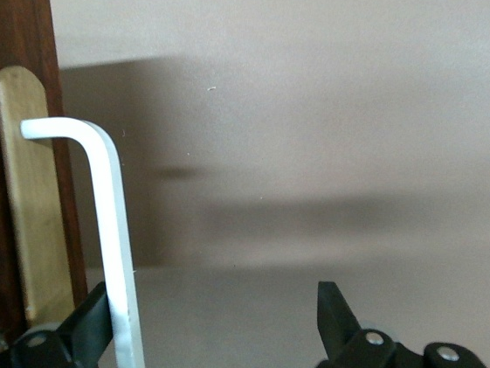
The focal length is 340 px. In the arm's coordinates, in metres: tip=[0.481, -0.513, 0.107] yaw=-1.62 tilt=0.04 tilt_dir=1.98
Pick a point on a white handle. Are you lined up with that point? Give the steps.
White handle: at (94, 140)
Spot straight below the gripper: (232, 222)
Offset right in the picture ≈ -0.044 m
Offset up in the picture ≈ 0.075 m
Picture right, in the arm's axes = (cos(yaw), sin(yaw)) = (cos(-1.62), sin(-1.62)) = (-0.049, -0.999)
Picture up, in the arm's axes = (-sin(yaw), cos(yaw)) = (0.999, -0.049)
Move = offset right × picture right + offset up × picture up = -0.044 × (-0.049, -0.999) + 0.075 × (0.999, -0.049) = (0.077, 0.040) m
New position = tip + move = (0.481, -0.513) + (0.077, 0.040) = (0.558, -0.473) m
Distance to move = √(0.077² + 0.040²) = 0.087 m
Lined up (within 0.02 m)? 0.087 ≥ 0.02, so no
